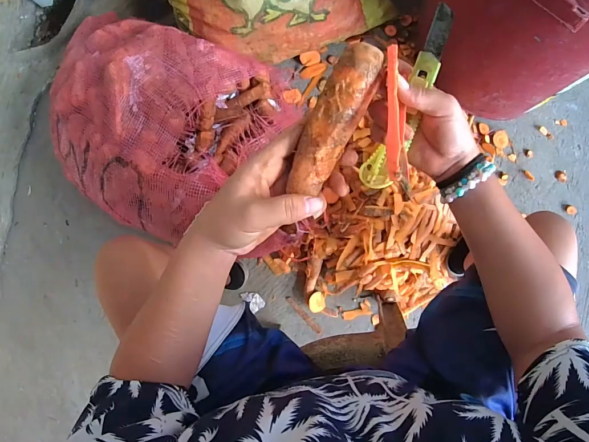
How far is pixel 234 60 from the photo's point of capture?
0.689 meters

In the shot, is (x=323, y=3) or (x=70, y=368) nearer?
(x=323, y=3)

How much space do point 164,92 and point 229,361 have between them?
51.5 cm

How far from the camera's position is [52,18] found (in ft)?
3.587

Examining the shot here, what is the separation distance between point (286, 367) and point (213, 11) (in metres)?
0.659

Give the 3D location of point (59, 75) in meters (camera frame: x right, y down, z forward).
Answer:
(-0.525, -0.325, 0.605)

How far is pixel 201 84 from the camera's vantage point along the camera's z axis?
62.8 cm

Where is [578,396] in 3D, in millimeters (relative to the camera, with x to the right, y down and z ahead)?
(209, 129, 168)

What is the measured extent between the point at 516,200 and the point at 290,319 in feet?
2.043

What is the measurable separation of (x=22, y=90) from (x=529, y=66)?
1.526m

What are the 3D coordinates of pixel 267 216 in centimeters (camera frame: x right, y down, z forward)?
(-1.9, -0.3, 25.2)

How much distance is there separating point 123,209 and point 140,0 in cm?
73.5

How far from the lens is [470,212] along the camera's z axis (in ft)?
0.945

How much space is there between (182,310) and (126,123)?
474 mm

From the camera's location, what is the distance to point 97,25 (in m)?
0.688

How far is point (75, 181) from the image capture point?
0.687m

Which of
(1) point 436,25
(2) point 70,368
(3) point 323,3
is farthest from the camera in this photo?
(2) point 70,368

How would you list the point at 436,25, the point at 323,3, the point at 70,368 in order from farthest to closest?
the point at 70,368, the point at 323,3, the point at 436,25

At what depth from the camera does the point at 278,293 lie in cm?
81.5

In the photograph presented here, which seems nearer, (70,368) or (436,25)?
(436,25)

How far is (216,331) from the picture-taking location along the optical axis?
0.399 m

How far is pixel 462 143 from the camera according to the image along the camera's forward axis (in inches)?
10.88
